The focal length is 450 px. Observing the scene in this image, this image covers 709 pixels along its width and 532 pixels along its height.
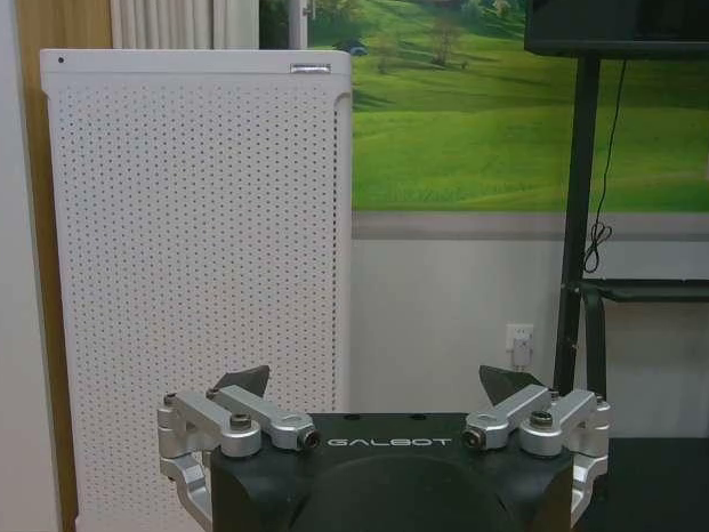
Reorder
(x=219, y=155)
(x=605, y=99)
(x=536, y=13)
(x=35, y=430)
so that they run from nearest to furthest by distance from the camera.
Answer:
1. (x=219, y=155)
2. (x=35, y=430)
3. (x=536, y=13)
4. (x=605, y=99)

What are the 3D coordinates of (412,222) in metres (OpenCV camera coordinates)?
(0.175, -0.132, 1.358)

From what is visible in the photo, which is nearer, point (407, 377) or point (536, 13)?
point (536, 13)

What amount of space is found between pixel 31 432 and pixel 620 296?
4.454 ft

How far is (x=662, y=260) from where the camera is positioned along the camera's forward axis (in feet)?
4.459

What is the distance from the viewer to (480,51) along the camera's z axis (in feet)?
4.234

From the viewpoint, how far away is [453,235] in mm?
1361

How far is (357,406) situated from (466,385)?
0.352 meters

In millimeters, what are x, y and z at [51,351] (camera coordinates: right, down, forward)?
(-632, 178, 924)

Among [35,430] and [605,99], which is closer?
[35,430]

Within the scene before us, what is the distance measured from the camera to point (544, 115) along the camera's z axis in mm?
1310

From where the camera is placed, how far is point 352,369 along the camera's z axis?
1.415 metres

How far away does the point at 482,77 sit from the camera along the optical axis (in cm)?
129.9

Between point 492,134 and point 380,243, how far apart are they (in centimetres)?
45.9

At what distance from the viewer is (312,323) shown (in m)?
0.861

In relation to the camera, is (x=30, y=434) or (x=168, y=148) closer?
(x=168, y=148)

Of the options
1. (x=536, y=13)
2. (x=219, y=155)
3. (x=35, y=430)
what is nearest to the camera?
(x=219, y=155)

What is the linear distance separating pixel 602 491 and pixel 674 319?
621 millimetres

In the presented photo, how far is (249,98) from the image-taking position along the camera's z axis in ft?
2.663

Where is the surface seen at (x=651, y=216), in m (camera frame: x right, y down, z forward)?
(0.890, -0.149, 1.342)

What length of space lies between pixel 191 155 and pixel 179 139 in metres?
0.035

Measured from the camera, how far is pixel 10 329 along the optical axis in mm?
904

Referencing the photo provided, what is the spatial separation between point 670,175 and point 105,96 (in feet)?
4.863
